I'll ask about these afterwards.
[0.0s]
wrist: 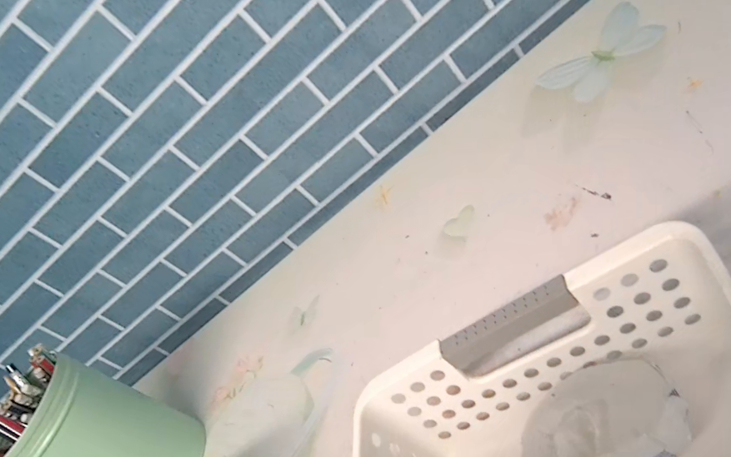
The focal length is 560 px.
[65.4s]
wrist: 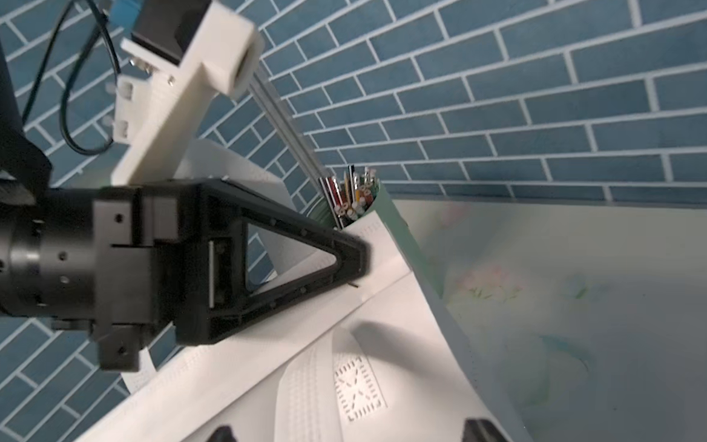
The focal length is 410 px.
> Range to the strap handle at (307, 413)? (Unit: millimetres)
Depth: 160 millimeters.
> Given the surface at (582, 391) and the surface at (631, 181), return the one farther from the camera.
The surface at (631, 181), I'd say.
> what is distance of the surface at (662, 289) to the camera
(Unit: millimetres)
376 millimeters or so.
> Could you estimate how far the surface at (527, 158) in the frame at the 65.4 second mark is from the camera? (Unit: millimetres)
536 millimeters, roughly.
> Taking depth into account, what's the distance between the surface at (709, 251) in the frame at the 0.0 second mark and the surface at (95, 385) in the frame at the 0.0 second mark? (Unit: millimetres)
It comes to 505 millimeters.
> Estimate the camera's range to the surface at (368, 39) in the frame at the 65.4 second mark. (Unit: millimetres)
It's 565 millimeters away.
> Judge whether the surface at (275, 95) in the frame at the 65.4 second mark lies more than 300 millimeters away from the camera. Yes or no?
Yes.
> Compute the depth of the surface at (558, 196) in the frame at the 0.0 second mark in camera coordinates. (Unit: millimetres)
Approximately 439 millimeters.
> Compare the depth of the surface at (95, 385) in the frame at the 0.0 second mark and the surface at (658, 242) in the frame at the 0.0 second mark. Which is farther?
I think the surface at (95, 385) in the frame at the 0.0 second mark.
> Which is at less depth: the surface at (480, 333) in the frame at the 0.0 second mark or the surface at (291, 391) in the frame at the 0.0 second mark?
The closer one is the surface at (480, 333) in the frame at the 0.0 second mark.
